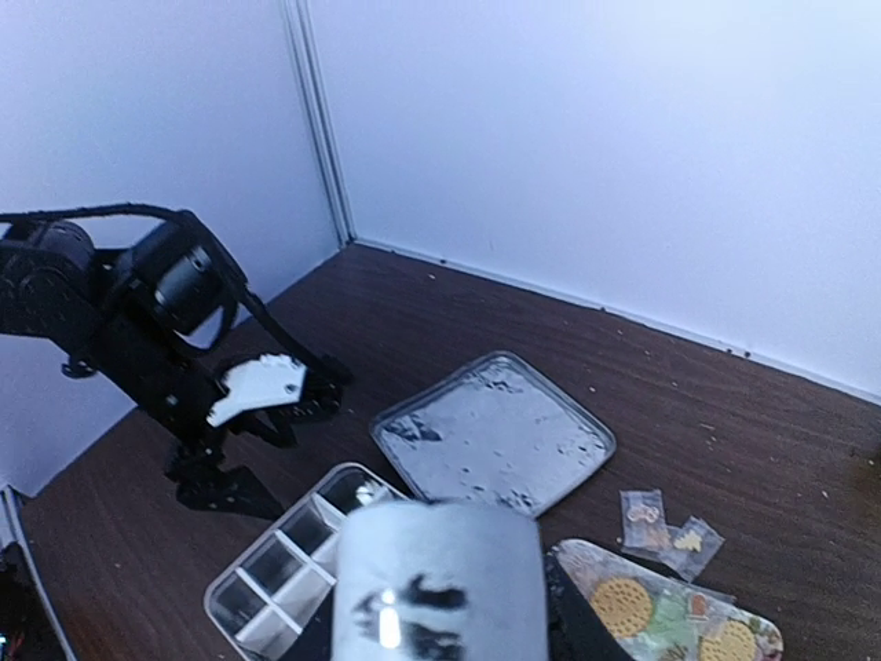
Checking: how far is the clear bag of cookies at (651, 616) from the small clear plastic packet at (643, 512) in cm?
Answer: I'd say 10.0 centimetres.
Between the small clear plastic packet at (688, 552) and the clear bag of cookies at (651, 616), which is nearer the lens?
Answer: The clear bag of cookies is closer to the camera.
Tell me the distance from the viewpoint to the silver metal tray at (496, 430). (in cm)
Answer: Looks like 46.2 centimetres.
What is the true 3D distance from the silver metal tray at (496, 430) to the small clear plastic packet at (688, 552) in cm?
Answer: About 22.3 centimetres, straight-line.
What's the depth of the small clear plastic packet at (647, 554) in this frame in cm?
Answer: Somewhere near 33.2 centimetres.
